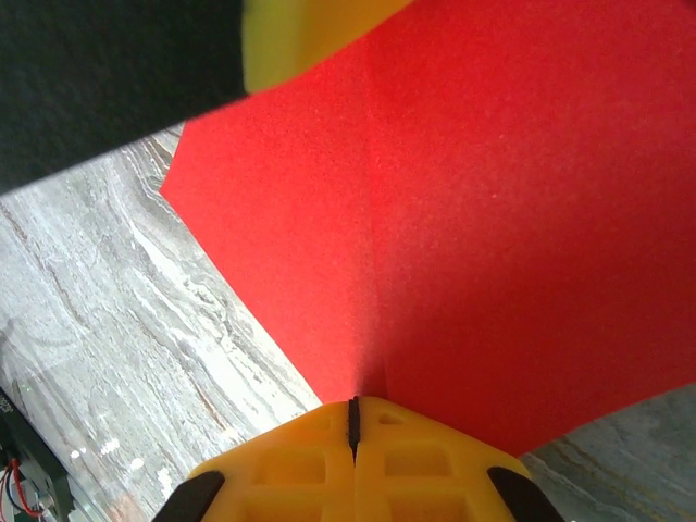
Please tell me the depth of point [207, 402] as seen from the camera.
Depth: 13.9 cm.
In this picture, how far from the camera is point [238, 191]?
It's 9.7 cm away.
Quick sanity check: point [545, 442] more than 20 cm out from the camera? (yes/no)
no
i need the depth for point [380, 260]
Looks like 7.9 cm.
